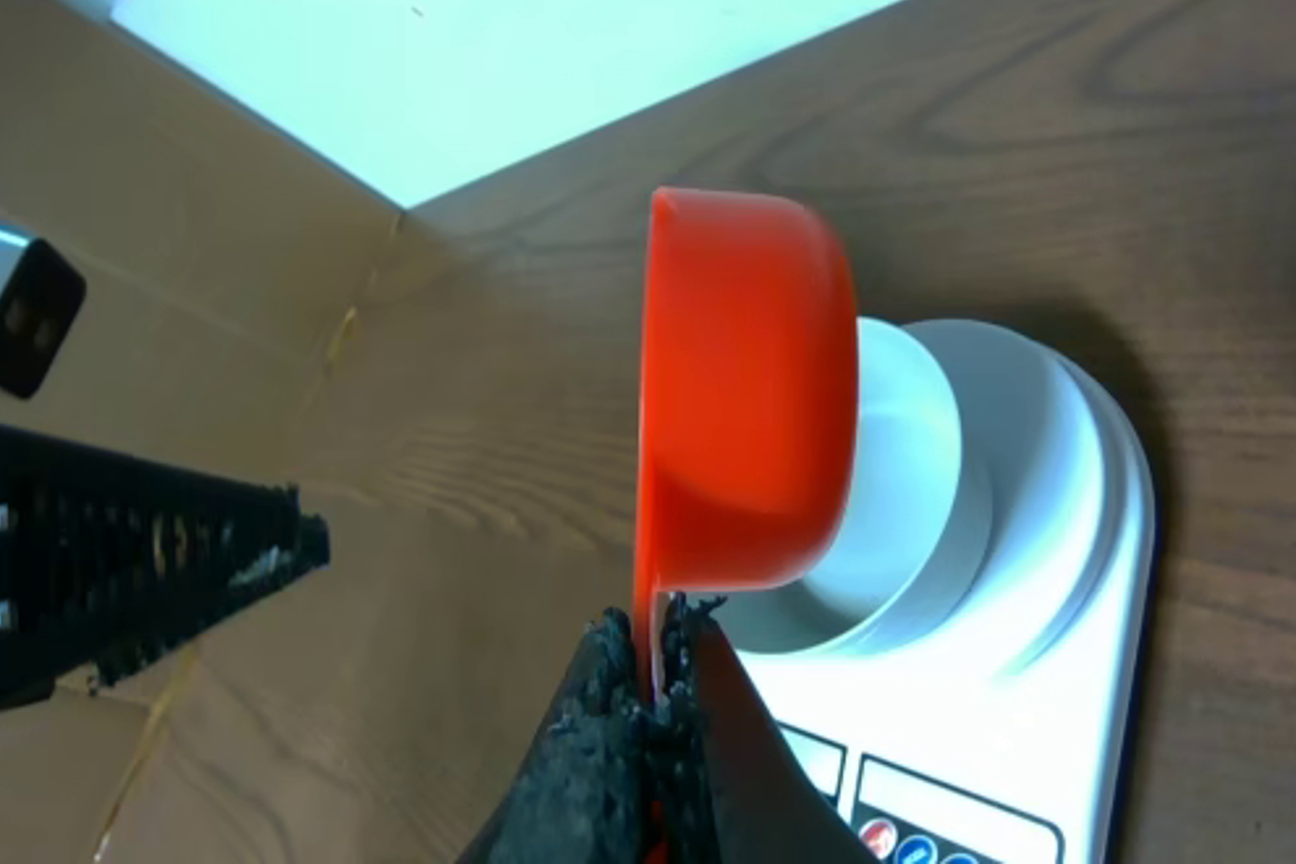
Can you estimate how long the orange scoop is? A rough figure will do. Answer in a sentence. Along its longest axis, the orange scoop measures 0.05m.
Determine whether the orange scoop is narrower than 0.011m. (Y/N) N
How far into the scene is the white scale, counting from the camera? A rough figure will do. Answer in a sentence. The range from the camera to the white scale is 0.27m.
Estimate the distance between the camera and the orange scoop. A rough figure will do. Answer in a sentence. The depth of the orange scoop is 0.09m.
